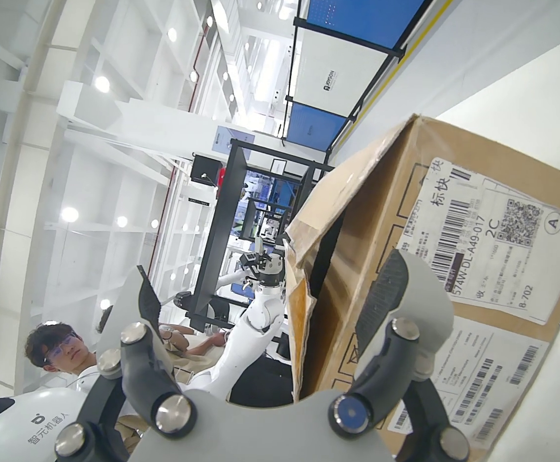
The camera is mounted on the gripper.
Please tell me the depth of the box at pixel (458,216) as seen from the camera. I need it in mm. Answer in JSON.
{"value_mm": 177}
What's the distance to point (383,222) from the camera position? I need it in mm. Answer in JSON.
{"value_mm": 178}
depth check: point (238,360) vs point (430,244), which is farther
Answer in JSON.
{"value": "point (238,360)"}
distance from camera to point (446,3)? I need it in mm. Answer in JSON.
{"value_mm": 1705}
